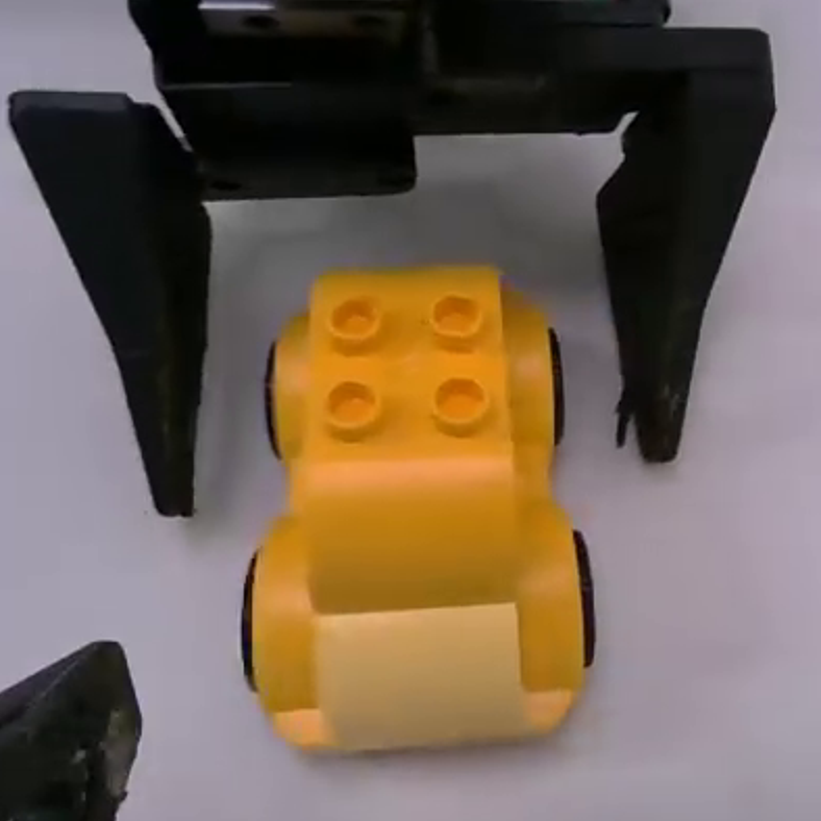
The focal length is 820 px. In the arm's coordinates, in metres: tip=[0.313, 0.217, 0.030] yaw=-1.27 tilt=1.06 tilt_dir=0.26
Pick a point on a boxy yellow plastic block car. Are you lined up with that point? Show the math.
Boxy yellow plastic block car: pixel (417, 615)
Spot straight below the gripper: (513, 782)
Gap right in the picture: about -0.017 m
Gap up in the picture: about 0.019 m
Picture right, in the arm's axes = (cos(yaw), sin(yaw)) = (cos(-1.27), sin(-1.27)) = (0.296, -0.955)
Picture up, in the arm's axes = (-sin(yaw), cos(yaw)) = (0.955, 0.296)
Move = gap right * picture right + gap up * picture up = -0.017 * (0.296, -0.955) + 0.019 * (0.955, 0.296) = (0.013, 0.022) m
Goal = tip + move = (0.313, 0.217) + (0.013, 0.022) = (0.326, 0.239) m
Distance to move = sqrt(0.013^2 + 0.022^2) = 0.026 m
Lined up (within 0.02 m)? 0.026 >= 0.02, so no
